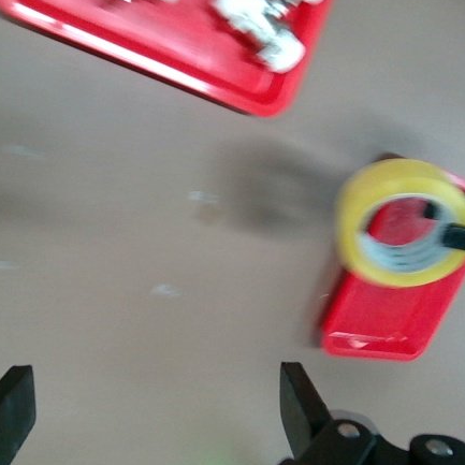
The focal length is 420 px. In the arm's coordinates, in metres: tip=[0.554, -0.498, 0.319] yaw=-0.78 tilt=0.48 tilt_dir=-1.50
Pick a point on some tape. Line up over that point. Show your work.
Tape: at (420, 262)
Spot straight below the gripper: (65, 165)
Gap right in the picture ≈ 0.334 m
Gap up in the picture ≈ -0.102 m
Picture right, in the arm's axes = (cos(yaw), sin(yaw)) = (cos(-0.78), sin(-0.78)) = (0.711, -0.703)
Picture up, in the arm's axes = (-sin(yaw), cos(yaw)) = (0.703, 0.711)
Move = gap right · picture right + gap up · picture up = 0.334 · (0.711, -0.703) + (-0.102) · (0.703, 0.711) = (0.166, -0.307) m
New position = tip + move = (0.554, -0.498) + (0.166, -0.307) = (0.720, -0.805) m
Distance to move = √(0.166² + (-0.307)²) = 0.349 m
Already lined up (within 0.02 m)? 0.349 ≥ 0.02, so no
